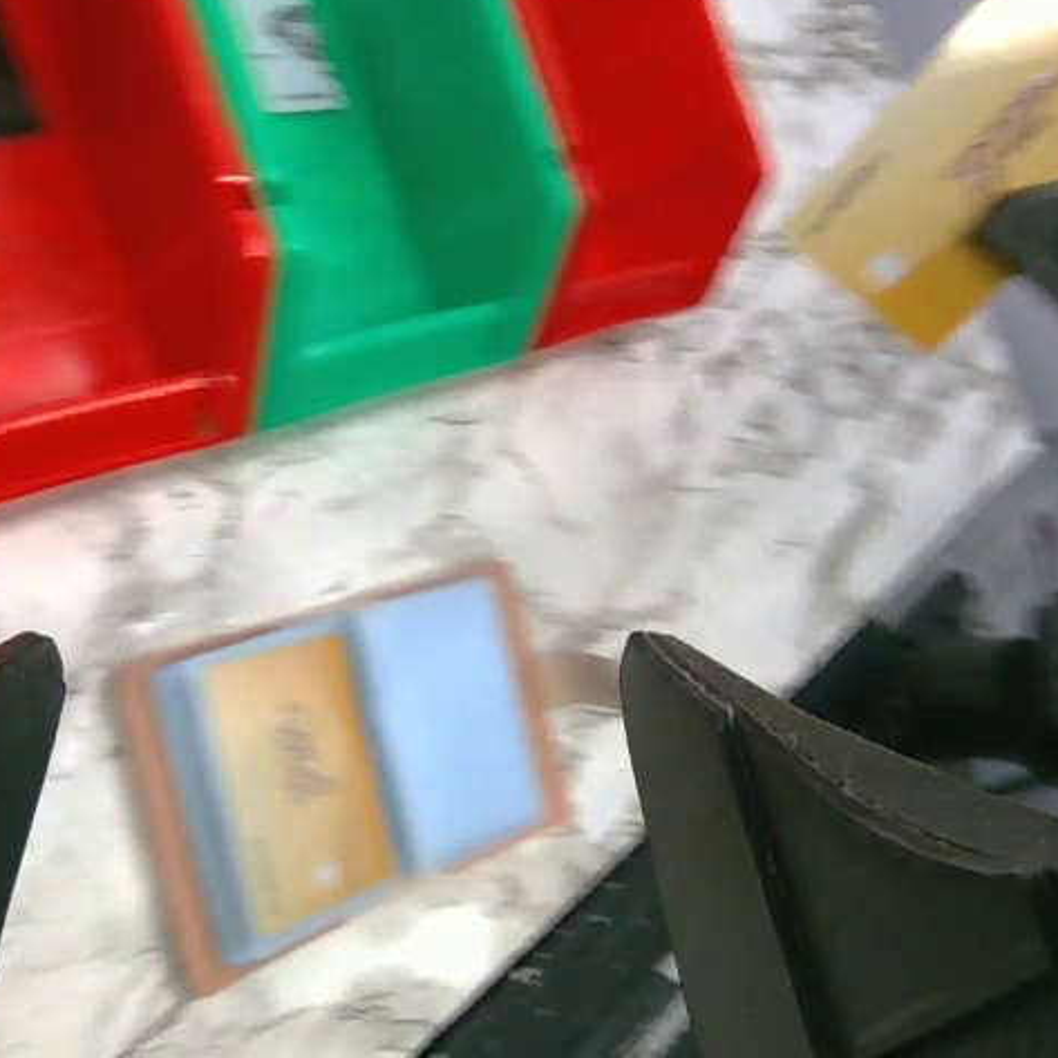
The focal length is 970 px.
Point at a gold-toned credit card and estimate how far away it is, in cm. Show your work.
Pixel: (280, 694)
Edge pixels: (272, 650), (330, 910)
Span in the image = sqrt((330 - 272)^2 + (910 - 650)^2) = 266 px
Physical span ≈ 8.6 cm
Distance = focal length * physical span / span in the image = 970 * 8.6 / 266 = 31.4 cm
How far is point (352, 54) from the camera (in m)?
0.375
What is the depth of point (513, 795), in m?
0.362
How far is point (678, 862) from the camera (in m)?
0.122
